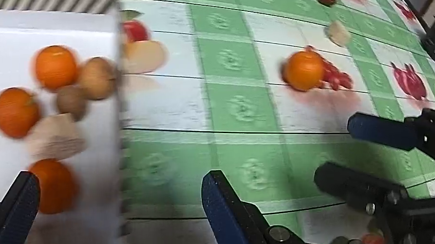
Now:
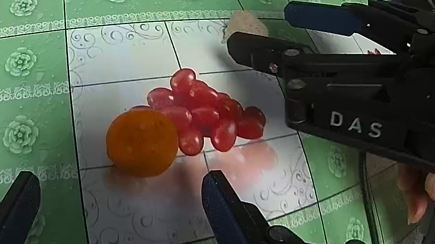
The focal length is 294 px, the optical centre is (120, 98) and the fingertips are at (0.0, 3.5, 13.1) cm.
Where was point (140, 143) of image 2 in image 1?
[309, 65]
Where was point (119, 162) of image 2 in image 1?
[294, 80]
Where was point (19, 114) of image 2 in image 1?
[226, 49]
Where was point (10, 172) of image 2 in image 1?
[228, 78]
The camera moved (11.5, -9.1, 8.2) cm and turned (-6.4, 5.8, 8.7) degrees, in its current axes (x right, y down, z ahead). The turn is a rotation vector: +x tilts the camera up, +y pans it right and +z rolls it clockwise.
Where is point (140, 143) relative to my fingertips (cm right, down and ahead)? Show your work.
In image 1: (309, 65)
Lens distortion: too large to triangulate
Depth by eye ≈ 12.5 cm
Right of the camera = (x − centre x) × depth ÷ focal length = (140 − 120) × 12.5 ÷ 294 = 0.9 cm
Down from the camera = (y − centre y) × depth ÷ focal length = (143 − 98) × 12.5 ÷ 294 = 1.9 cm
Offset = (right, down, depth) − fingertips = (0.9, 1.9, 12.5) − (0.0, 3.5, 13.1) = (0.9, -1.6, -0.6) cm
Is that point where the fingertips would close? maybe
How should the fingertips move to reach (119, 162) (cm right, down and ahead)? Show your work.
In image 1: (294, 80)
Lens distortion: too large to triangulate
Depth by eye ≈ 13.0 cm
Right of the camera = (x − centre x) × depth ÷ focal length = (119 − 120) × 13.0 ÷ 294 = 0.0 cm
Down from the camera = (y − centre y) × depth ÷ focal length = (162 − 98) × 13.0 ÷ 294 = 2.8 cm
Offset = (right, down, depth) − fingertips = (0.0, 2.8, 13.0) − (0.0, 3.5, 13.1) = (0.0, -0.7, -0.1) cm
Is that point where the fingertips would close? yes
